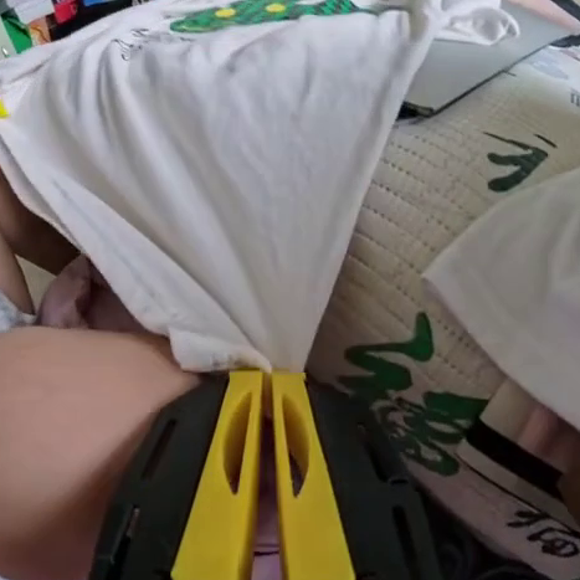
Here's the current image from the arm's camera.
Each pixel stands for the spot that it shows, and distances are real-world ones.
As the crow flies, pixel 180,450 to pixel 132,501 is 1.9 centimetres.
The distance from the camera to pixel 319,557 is 5.3 centimetres.
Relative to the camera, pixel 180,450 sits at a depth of 7.8 centimetres.
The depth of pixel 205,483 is 6.9 centimetres.
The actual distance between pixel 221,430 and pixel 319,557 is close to 4.4 centimetres.
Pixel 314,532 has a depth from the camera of 5.8 centimetres.
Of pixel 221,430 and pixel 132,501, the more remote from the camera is pixel 221,430.
